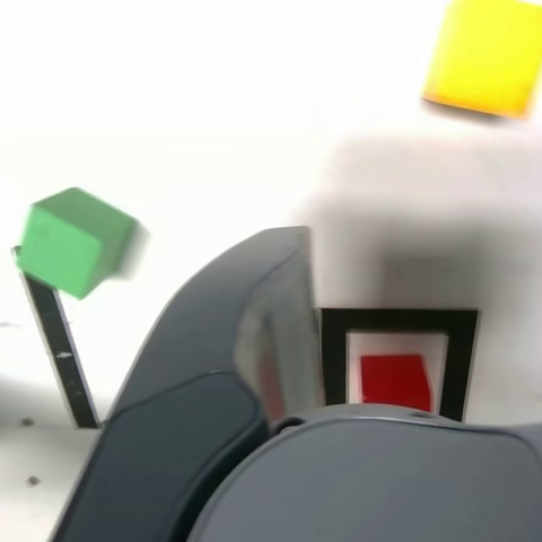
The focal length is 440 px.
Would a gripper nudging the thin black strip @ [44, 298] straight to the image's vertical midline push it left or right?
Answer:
right
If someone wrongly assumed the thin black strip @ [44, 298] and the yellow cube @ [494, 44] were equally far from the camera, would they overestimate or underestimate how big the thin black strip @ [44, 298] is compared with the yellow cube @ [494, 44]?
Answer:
underestimate
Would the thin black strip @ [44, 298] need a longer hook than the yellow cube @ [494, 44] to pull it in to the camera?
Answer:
yes
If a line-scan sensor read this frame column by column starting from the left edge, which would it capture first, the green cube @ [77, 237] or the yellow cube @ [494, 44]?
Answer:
the green cube
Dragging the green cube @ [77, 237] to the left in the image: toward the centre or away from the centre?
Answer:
away from the centre
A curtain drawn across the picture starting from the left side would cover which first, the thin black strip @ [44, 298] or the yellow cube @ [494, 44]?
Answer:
the thin black strip
